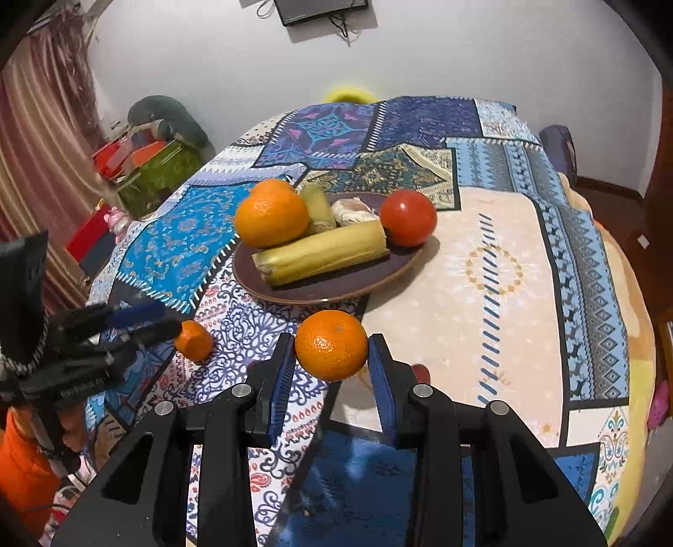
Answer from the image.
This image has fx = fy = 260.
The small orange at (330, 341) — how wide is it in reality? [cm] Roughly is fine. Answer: approximately 3 centimetres
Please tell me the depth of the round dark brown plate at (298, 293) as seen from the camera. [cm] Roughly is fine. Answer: approximately 21 centimetres
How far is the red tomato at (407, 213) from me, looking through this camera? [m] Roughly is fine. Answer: approximately 0.19 metres
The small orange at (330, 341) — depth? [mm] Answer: approximately 107 millimetres
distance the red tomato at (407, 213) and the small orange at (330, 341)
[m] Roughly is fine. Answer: approximately 0.13 metres
